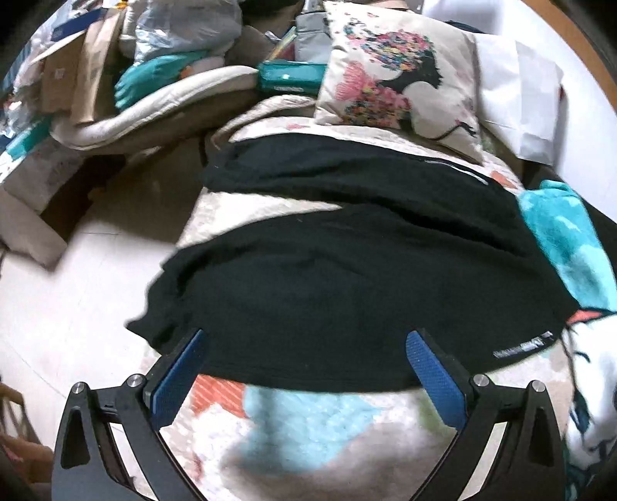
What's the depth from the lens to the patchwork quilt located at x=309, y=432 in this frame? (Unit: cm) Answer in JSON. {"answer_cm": 13.5}
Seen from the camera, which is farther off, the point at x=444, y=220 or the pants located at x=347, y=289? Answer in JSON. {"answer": "point at x=444, y=220"}
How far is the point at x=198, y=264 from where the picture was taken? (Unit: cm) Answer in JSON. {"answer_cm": 20.6}
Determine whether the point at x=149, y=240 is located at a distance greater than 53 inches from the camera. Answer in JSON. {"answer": false}
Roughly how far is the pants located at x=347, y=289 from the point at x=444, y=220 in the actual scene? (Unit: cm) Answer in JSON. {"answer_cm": 14.6}
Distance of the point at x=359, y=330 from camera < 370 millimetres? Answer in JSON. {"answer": true}
